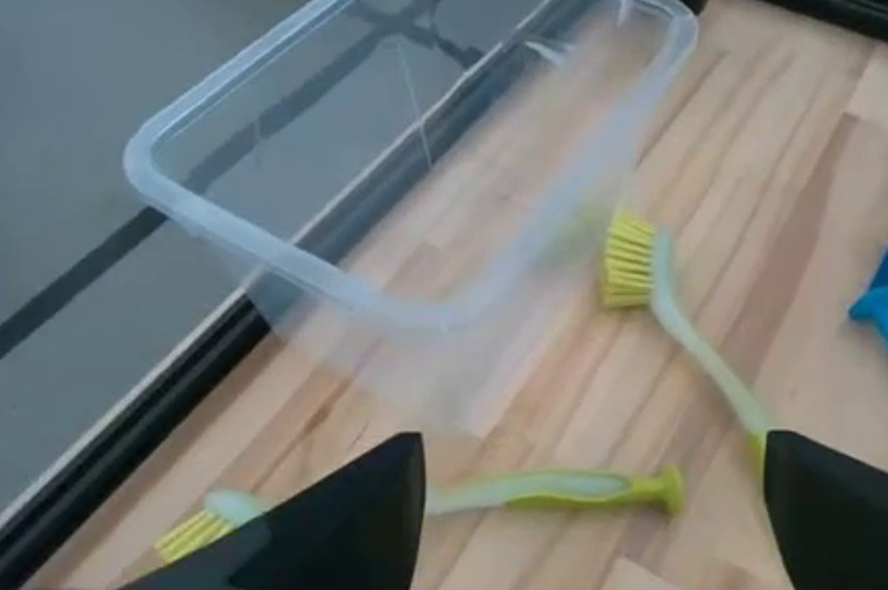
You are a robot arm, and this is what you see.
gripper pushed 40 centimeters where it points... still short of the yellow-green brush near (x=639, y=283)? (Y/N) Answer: N.
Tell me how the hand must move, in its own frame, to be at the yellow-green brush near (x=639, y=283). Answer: Go 5 centimeters to the right, 5 centimeters down and 31 centimeters forward.
